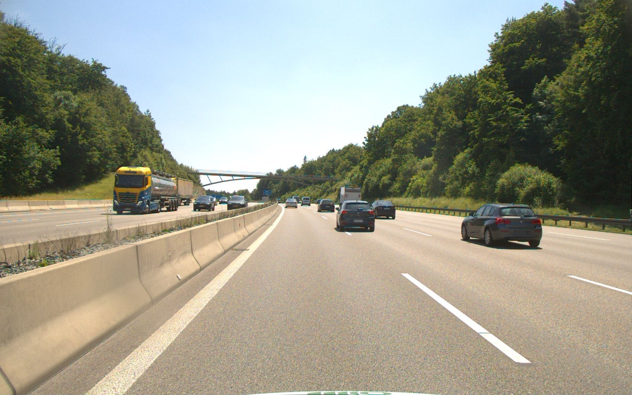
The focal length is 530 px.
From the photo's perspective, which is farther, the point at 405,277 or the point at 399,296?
the point at 405,277

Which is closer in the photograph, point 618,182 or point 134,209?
point 134,209

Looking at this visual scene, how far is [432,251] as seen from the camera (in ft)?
52.4

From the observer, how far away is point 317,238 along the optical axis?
21.0 metres

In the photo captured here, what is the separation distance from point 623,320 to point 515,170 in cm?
5661

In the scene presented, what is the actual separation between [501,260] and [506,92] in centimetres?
5929

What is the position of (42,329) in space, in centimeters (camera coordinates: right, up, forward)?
(-241, -111, 459)

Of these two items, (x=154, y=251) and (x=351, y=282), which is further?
(x=351, y=282)

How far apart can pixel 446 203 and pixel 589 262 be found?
62869 millimetres

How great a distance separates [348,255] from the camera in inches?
569

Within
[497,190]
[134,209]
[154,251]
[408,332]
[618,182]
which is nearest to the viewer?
[408,332]

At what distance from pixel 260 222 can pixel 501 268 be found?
59.0ft

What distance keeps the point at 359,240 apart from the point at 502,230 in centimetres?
519

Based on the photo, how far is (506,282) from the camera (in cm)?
1000

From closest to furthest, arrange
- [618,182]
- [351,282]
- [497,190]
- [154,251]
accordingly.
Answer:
[154,251], [351,282], [618,182], [497,190]

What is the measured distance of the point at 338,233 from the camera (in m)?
23.7

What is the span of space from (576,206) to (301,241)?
44313 millimetres

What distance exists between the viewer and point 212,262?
1216 centimetres

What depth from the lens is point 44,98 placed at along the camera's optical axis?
74.1 m

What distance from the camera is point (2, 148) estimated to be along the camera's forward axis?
65707 millimetres

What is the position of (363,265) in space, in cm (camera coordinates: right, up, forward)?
(100, -158, 1249)

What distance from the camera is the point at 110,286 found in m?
6.22

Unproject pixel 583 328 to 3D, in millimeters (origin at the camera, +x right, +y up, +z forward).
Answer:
(3200, -1554, 6476)
